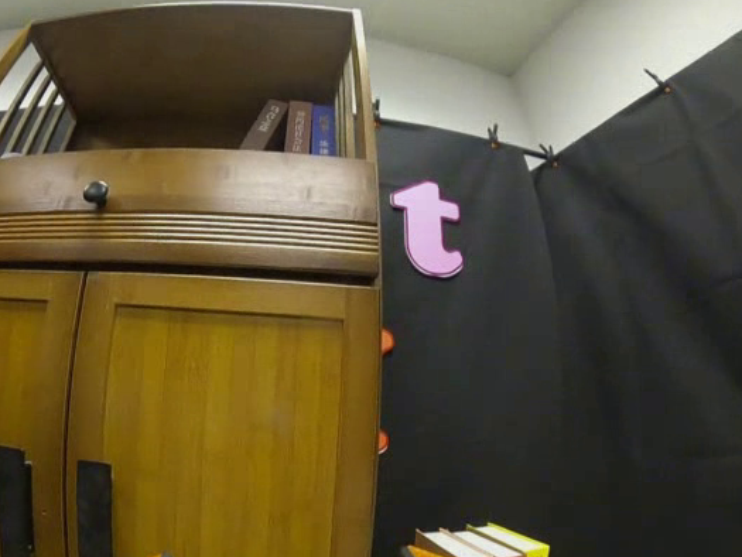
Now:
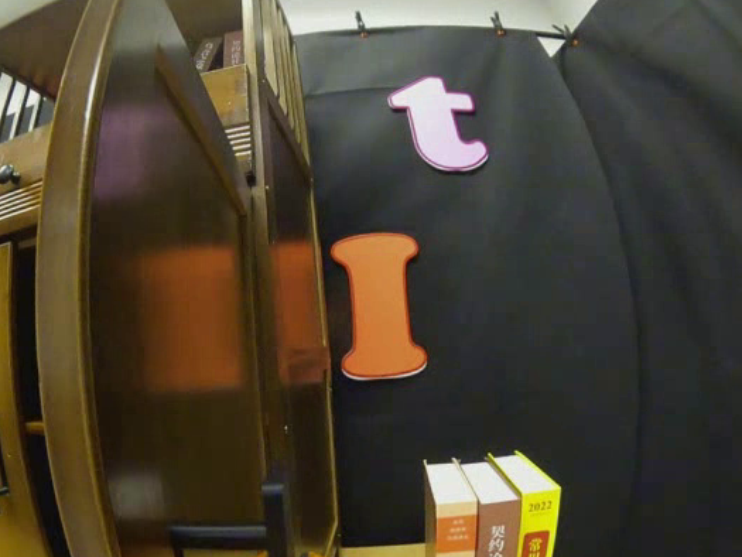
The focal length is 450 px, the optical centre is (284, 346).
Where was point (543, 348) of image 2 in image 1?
[484, 439]
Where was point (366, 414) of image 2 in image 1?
hidden
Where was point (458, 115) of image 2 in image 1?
[445, 223]
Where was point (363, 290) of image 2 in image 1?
hidden
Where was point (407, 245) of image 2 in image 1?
[385, 336]
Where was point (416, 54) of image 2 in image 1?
[419, 154]
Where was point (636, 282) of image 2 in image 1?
[568, 388]
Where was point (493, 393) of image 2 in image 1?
[439, 475]
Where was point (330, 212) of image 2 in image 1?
hidden
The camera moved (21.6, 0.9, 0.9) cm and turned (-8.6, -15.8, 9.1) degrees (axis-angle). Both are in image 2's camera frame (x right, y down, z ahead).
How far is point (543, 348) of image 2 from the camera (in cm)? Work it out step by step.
Same point in image 1: (484, 439)
Lens distortion: too large to triangulate
Estimated depth ~ 81.2 cm
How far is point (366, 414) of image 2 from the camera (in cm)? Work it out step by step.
Same point in image 1: hidden, so can't triangulate
Estimated depth ~ 87.3 cm
